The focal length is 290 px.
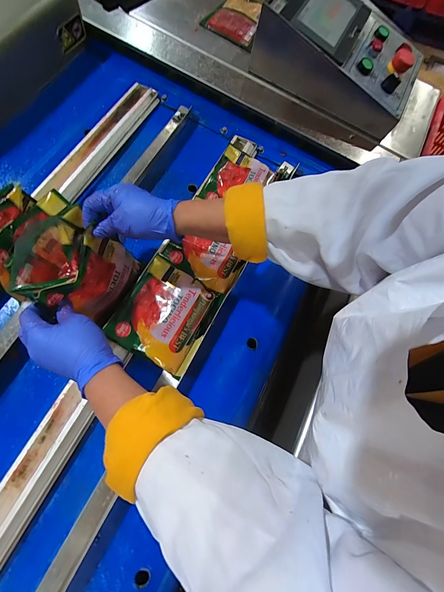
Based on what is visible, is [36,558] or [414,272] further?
[36,558]

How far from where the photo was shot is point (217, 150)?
1.860ft

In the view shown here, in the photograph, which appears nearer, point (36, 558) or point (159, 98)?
point (36, 558)

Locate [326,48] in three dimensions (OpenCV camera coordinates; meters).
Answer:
(0.185, -0.441, 0.486)

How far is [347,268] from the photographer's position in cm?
31.0

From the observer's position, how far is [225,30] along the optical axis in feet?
1.899

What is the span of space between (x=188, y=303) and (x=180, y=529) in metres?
0.282

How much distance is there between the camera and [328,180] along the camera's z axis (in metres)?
0.298

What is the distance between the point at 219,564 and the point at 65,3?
0.806 m

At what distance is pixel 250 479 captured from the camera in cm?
22.9

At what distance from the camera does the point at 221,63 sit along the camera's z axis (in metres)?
0.566

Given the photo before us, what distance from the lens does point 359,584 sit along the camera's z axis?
6.06 inches

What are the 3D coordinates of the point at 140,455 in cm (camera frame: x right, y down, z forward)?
(-6.7, 13.0, 24.2)

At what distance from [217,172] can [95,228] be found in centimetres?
25.8

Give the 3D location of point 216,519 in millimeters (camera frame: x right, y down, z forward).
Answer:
(-4, 150, 201)

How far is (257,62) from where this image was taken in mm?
560

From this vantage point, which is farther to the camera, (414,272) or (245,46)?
(245,46)

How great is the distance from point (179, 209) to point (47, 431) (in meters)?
0.334

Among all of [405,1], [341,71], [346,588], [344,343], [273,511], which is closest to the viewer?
[346,588]

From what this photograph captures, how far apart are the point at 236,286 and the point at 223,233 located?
0.457ft

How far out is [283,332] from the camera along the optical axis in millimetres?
490

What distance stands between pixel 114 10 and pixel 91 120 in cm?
25.9

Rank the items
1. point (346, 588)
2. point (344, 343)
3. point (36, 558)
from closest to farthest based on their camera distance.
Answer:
point (346, 588)
point (344, 343)
point (36, 558)
